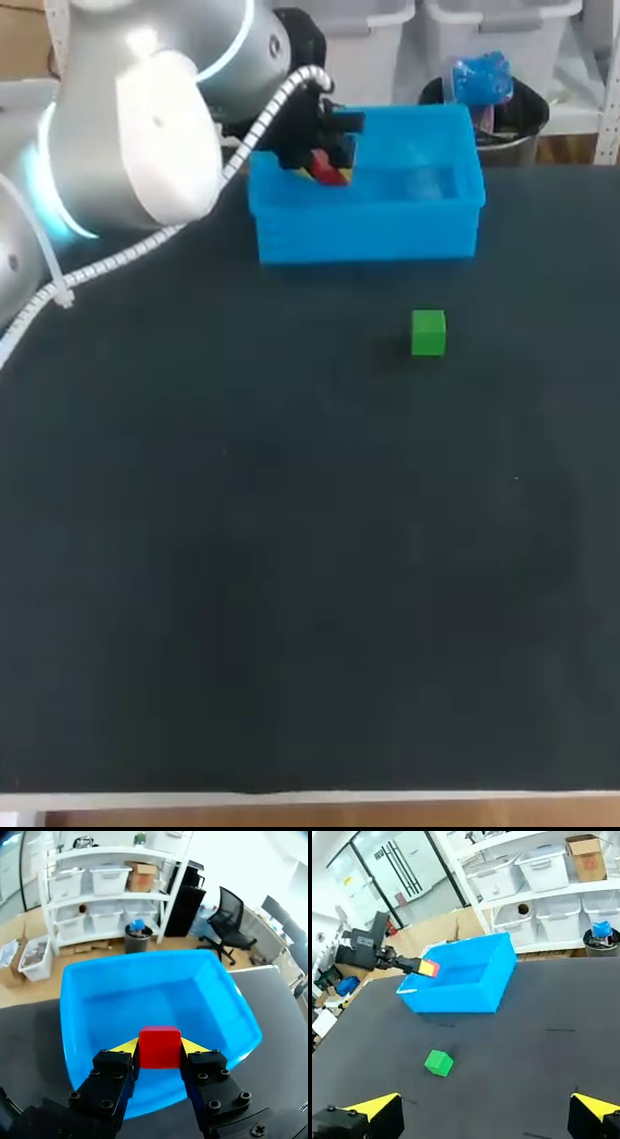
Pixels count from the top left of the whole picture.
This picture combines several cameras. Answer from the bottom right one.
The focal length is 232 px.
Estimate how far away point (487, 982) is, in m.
0.387
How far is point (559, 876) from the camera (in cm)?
109.8
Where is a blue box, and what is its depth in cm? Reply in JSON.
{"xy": [460, 976], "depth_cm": 54.6}
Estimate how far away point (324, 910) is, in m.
3.487
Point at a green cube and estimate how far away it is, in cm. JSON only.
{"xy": [440, 1062], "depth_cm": 34.9}
